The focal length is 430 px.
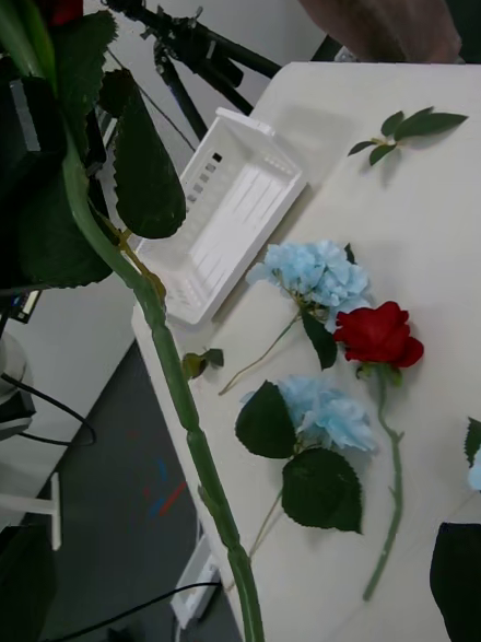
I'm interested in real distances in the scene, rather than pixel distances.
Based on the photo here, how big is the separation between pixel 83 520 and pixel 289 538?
2.49 m

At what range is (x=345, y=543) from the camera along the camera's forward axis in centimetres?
45.5

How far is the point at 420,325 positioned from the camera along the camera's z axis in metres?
0.48

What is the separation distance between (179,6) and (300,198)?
200.3 centimetres

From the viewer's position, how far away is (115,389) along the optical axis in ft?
9.51

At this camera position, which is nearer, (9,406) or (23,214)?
(23,214)

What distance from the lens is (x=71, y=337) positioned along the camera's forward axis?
2.69 m

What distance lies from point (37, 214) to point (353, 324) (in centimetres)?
38.7

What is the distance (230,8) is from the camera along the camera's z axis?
7.343 feet

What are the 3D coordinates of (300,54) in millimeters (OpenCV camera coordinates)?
(344, -1545, 2486)

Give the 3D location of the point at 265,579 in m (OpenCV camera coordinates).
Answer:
(0.030, 0.314, 0.516)

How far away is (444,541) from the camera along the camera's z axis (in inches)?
3.71

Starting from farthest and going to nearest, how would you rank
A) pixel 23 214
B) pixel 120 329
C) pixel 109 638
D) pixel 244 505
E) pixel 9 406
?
pixel 120 329 → pixel 109 638 → pixel 244 505 → pixel 9 406 → pixel 23 214

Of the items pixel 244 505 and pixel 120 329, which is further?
pixel 120 329

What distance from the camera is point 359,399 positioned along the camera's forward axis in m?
0.51

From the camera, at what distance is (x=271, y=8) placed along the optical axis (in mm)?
2312

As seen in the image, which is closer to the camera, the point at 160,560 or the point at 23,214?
the point at 23,214

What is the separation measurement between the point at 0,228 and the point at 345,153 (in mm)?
655

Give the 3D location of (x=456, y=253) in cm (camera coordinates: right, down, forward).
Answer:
(24.0, -7.5, 48.0)

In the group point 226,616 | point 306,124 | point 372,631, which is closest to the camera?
point 372,631

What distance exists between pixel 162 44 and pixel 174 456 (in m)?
1.71

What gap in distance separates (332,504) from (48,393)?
2759 mm

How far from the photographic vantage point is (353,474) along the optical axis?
1.504 ft
